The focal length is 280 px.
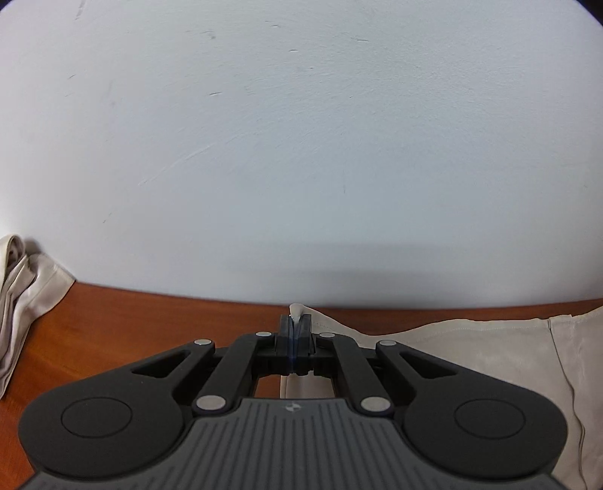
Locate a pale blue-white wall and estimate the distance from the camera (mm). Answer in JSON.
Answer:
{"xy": [302, 151], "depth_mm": 138}

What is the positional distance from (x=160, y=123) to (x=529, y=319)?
34.7 cm

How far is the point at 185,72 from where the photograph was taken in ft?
0.362

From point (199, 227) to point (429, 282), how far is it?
0.174 meters

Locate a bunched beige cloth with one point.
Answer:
(23,302)

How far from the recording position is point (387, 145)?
130mm

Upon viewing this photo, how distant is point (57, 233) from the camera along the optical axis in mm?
198

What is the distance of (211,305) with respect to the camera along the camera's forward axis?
0.769 feet

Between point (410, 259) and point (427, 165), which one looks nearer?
point (427, 165)

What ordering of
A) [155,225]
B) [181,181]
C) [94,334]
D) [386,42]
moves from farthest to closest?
[94,334] → [155,225] → [181,181] → [386,42]

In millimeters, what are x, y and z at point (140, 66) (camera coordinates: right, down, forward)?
(-84, -100, 106)

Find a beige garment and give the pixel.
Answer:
[471,351]

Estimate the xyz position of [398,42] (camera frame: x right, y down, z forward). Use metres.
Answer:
(0.046, -0.096, 0.093)

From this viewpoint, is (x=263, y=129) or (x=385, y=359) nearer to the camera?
(x=385, y=359)

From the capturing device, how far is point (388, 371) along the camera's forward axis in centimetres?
7.9

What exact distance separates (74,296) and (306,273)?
0.869 feet

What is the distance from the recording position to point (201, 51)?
103 mm

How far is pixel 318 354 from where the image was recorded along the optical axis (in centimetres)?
10.0

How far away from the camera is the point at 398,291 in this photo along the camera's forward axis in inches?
8.13

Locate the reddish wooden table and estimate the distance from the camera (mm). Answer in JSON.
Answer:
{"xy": [151, 320], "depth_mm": 222}

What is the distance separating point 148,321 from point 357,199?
204 mm
